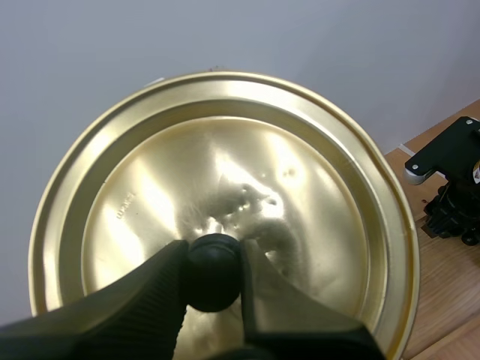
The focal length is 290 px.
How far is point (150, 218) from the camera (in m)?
0.144
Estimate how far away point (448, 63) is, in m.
0.520
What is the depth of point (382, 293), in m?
0.127
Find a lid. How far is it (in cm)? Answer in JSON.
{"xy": [244, 155], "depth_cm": 14.4}
